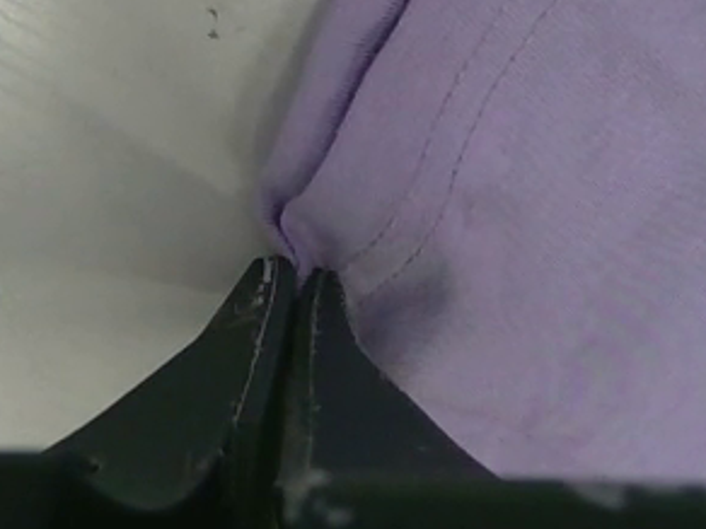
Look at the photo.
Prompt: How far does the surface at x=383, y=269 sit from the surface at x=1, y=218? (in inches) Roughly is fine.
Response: Roughly 2 inches in a straight line.

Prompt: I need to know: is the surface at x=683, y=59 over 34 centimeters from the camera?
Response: No.

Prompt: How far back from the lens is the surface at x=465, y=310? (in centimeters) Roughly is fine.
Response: Roughly 16 centimeters.

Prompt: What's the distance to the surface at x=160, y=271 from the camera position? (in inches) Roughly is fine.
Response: Approximately 6 inches.

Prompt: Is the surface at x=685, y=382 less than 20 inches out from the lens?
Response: Yes.

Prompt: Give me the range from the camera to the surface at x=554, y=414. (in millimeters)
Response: I'd estimate 177 millimeters.

